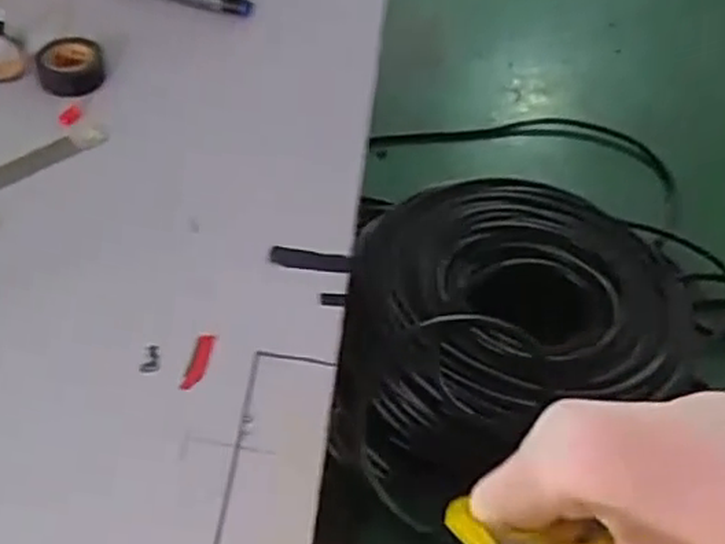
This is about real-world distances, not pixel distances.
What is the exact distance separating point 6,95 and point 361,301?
605 millimetres

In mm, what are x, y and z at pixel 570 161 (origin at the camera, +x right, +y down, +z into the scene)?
(462, -246, 1830)

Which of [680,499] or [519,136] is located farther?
[519,136]

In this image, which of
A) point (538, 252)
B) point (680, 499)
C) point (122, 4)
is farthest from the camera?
point (538, 252)

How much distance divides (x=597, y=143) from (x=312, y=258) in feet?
4.946

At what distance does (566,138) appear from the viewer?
1.832m

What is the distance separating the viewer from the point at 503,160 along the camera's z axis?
1.796 metres

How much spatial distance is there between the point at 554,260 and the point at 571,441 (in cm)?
88.1

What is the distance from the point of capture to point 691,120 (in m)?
1.873

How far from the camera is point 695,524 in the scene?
0.301m

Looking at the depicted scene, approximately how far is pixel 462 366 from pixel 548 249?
27.8cm

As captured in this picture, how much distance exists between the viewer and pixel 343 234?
1.462m

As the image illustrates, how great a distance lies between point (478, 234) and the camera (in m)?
1.249

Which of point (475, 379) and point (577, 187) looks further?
point (577, 187)

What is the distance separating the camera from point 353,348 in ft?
3.499

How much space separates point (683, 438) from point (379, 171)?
1414 millimetres

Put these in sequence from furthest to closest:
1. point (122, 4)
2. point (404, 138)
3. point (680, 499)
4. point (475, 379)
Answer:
point (404, 138)
point (475, 379)
point (122, 4)
point (680, 499)

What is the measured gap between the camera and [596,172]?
1.838 meters

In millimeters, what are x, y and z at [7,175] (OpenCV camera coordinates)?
(-234, -64, 492)

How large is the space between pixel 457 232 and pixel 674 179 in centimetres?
83.4

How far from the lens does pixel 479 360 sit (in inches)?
41.60

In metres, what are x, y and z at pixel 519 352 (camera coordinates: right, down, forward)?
(0.209, 0.111, 1.073)

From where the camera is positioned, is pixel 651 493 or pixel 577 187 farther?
pixel 577 187
